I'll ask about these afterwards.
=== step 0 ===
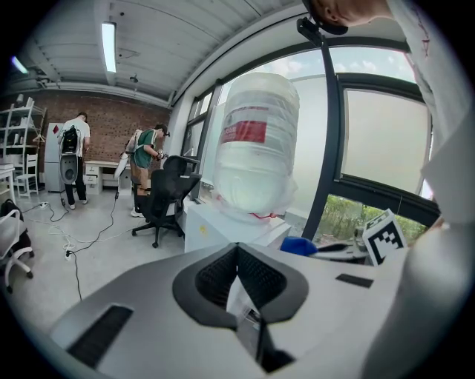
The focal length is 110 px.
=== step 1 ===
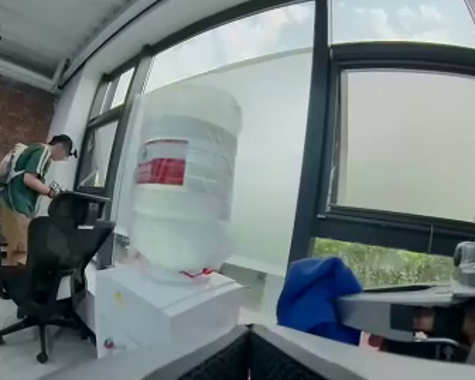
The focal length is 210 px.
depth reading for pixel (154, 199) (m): 0.44
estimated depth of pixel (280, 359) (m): 0.07
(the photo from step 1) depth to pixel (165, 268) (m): 0.47
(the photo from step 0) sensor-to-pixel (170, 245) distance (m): 1.15
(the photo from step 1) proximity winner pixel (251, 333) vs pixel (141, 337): pixel (251, 333)
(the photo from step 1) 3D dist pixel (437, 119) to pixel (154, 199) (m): 1.14
